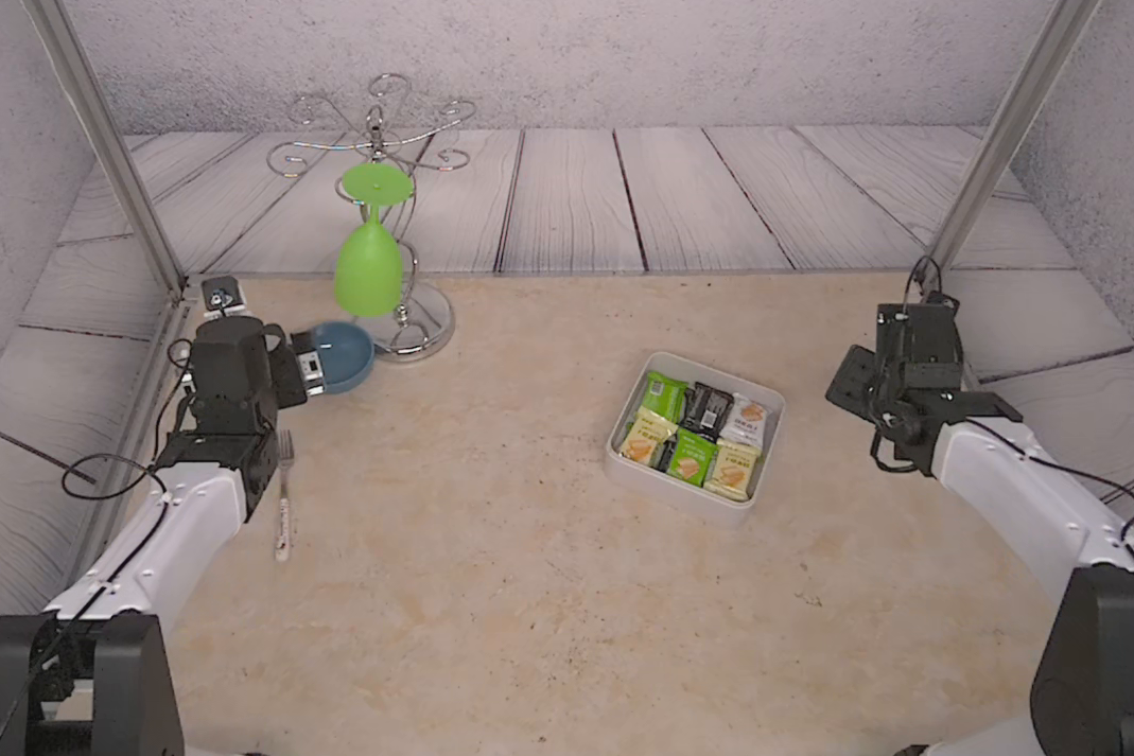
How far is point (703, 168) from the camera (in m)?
1.129
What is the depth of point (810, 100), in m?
1.048
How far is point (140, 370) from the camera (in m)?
1.187
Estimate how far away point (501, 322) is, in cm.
118.6
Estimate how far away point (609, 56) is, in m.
1.005
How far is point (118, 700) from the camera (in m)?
0.428
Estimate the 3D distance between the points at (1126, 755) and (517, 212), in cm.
91.5
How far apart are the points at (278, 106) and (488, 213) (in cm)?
32.8
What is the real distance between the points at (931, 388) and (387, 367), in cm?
70.0
